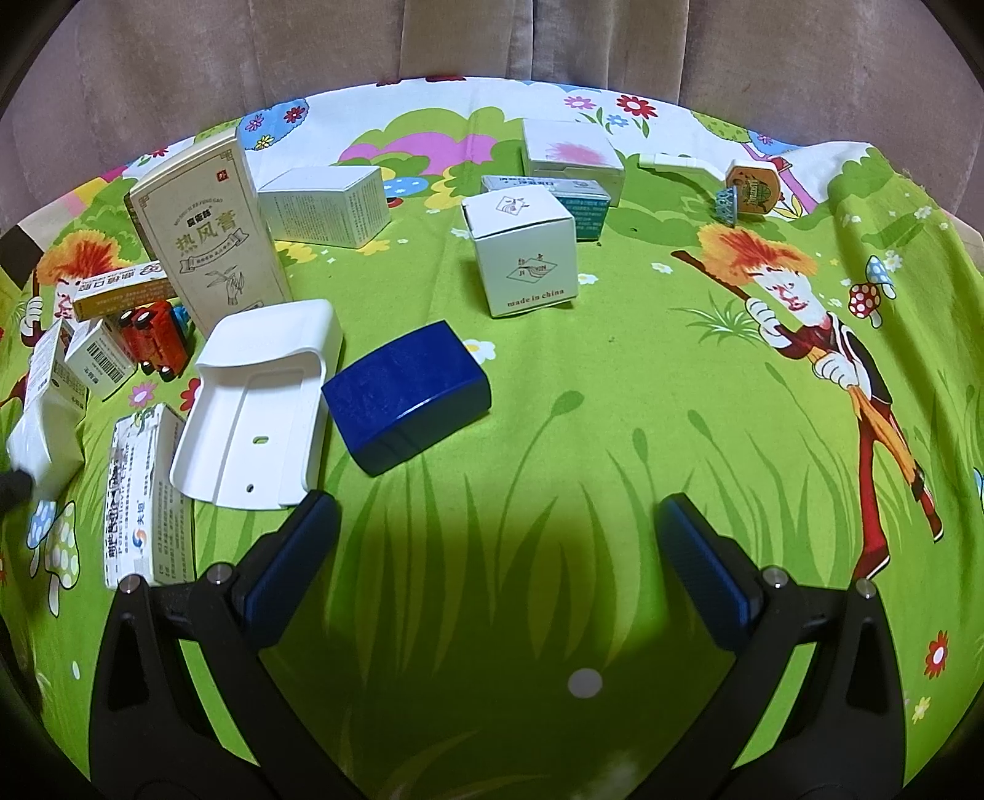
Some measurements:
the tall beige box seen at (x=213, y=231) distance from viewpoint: 11.5 cm
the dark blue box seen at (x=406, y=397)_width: 4.7 cm
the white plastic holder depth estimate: 13.1 cm
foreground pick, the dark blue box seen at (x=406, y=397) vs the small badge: the dark blue box
